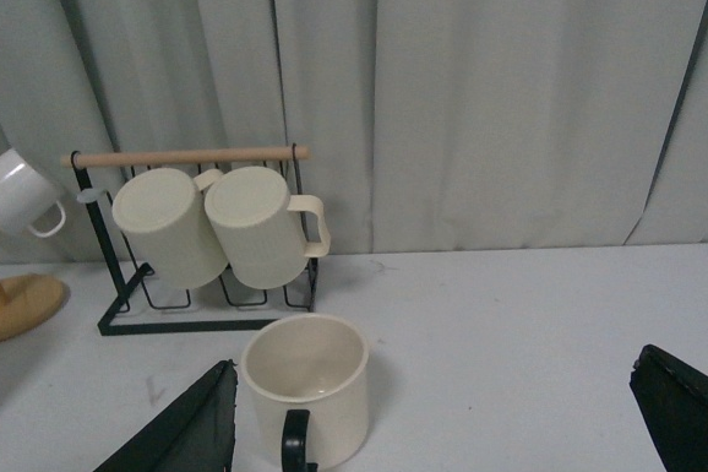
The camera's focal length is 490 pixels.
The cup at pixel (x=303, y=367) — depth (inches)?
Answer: The cup at pixel (x=303, y=367) sits 16.8 in from the camera.
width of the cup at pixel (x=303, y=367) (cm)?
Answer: The width across the cup at pixel (x=303, y=367) works out to 8.1 cm.
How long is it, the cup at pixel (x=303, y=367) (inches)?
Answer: Along its longest axis, the cup at pixel (x=303, y=367) measures 4.7 in.
